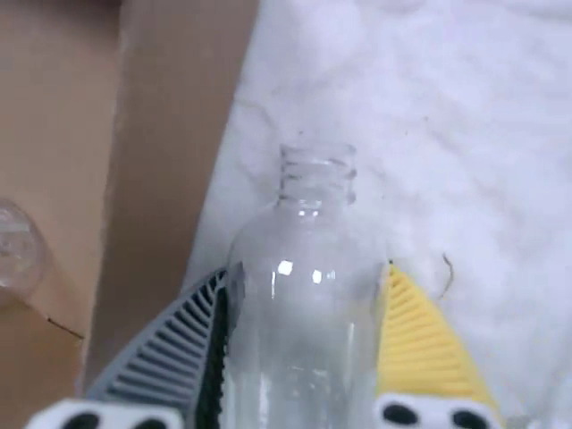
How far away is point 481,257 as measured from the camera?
0.116 m

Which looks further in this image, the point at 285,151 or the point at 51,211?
the point at 51,211

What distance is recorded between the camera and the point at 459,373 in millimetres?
104

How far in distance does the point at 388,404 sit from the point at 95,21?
0.451ft

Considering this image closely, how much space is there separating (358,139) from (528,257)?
58 mm

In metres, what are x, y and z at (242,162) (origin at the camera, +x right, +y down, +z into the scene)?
(-0.014, -0.017, 0.127)

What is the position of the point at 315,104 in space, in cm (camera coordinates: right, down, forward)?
(0.8, -3.2, 11.7)

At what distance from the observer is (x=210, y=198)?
133mm

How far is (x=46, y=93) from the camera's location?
135 millimetres

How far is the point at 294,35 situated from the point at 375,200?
0.172 ft

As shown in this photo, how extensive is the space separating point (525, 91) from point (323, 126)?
2.06 inches

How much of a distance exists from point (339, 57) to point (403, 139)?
2.9 centimetres

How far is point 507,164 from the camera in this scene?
10.9 centimetres

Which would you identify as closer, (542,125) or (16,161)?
(542,125)

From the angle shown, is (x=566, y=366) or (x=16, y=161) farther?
(x=16, y=161)

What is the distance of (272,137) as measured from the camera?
0.403 ft

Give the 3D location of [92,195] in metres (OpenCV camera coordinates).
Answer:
(-0.068, -0.007, 0.141)

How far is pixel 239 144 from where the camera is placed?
0.126 metres

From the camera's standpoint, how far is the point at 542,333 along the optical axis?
11.7 cm

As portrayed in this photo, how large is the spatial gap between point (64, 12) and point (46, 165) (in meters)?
0.051

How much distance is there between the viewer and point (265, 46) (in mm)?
115
